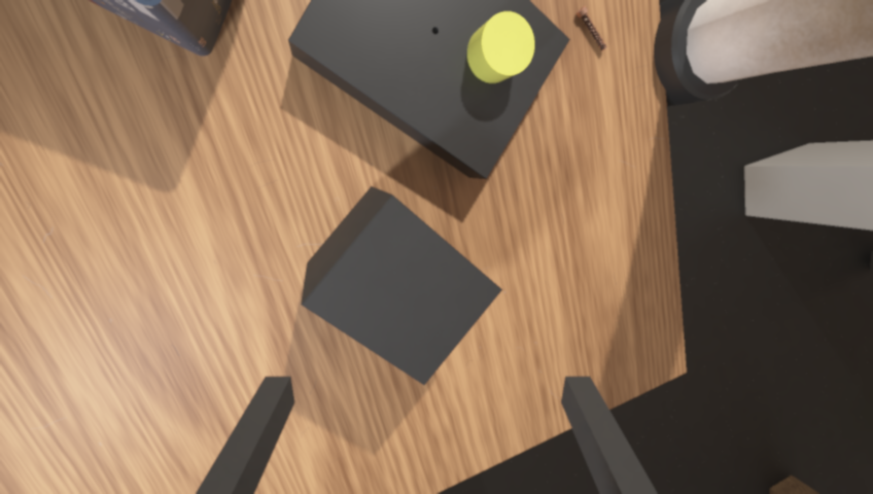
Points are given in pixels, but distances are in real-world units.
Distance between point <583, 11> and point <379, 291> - 26 cm
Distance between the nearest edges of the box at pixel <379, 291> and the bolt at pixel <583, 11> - 20 cm
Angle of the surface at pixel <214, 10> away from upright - 0°
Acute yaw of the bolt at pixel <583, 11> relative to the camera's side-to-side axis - 46°
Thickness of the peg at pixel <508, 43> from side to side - 3 cm
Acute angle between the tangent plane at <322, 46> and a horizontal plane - 0°
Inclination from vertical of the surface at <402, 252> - 90°
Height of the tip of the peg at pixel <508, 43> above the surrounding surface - 2 cm
